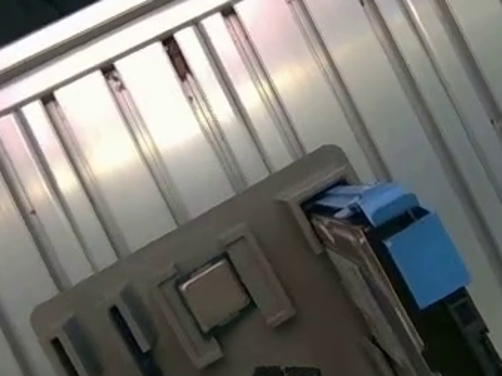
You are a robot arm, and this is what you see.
The width across the processor chip works out to 32 mm.
Looking through the camera, the processor chip is about 333 mm away.
